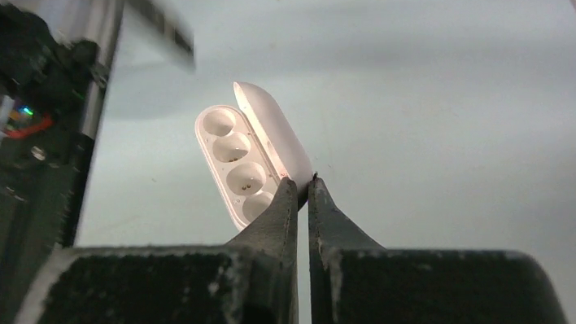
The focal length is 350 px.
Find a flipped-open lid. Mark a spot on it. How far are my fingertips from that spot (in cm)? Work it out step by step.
Where the fingertips would meet: at (304, 185), depth ≈ 14.9 cm
Flipped-open lid: at (281, 147), depth ≈ 13.8 cm
Forward = object depth − fingertip depth = 13.8 − 14.9 = -1.1 cm
Right of the fingertips ≈ -0.9 cm
Down from the fingertips ≈ -1.6 cm
Distance = √(forward² + right² + down²) = √((-1.1)² + (-0.9)² + (-1.6)²) = 2.1 cm
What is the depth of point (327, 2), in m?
0.55
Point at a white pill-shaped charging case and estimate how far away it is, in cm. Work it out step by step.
Pixel: (250, 146)
Edge pixels: (210, 171), (290, 126)
Apparent size = √((290 − 210)² + (171 − 126)²) = 92 px
Actual size ≈ 3.9 cm
Depth = focal length × actual size / apparent size = 350 × 3.9 / 92 = 14.8 cm
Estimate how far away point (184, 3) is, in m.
0.56
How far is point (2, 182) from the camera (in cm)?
43.9
